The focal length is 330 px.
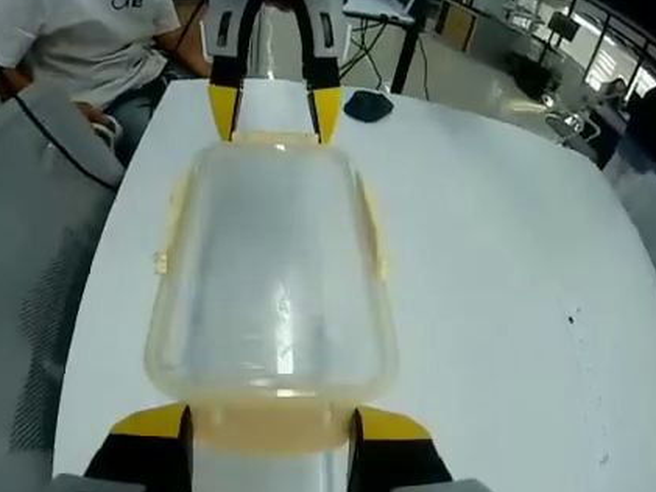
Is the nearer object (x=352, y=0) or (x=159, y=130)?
(x=159, y=130)

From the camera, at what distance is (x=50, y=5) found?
0.38 m

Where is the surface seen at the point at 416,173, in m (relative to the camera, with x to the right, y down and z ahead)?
(0.132, -0.104, 0.459)

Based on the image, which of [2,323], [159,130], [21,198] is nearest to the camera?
[2,323]

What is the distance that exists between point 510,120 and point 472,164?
2.88 metres

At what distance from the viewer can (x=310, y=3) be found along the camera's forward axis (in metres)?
0.18

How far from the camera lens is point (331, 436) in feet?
0.36

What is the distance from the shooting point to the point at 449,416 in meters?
0.26

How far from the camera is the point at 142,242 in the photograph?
0.975ft

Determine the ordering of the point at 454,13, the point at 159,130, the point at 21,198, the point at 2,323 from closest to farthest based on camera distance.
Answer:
1. the point at 2,323
2. the point at 21,198
3. the point at 159,130
4. the point at 454,13

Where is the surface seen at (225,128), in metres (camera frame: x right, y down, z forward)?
(-0.070, -0.083, 0.211)

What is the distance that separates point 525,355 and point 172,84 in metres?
0.68

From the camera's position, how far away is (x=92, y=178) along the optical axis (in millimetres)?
311

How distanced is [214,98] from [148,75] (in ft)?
2.42

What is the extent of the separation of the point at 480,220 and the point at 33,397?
1.856ft

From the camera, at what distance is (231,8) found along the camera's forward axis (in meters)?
0.17

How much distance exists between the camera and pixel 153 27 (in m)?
0.64

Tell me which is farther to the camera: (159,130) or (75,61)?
(75,61)

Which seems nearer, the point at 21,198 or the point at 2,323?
the point at 2,323

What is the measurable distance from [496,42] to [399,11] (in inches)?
180.13

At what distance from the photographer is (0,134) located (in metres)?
0.18

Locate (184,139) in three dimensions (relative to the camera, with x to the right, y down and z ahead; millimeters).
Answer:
(-194, -150, 406)

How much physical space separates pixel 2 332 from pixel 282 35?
289.0 cm
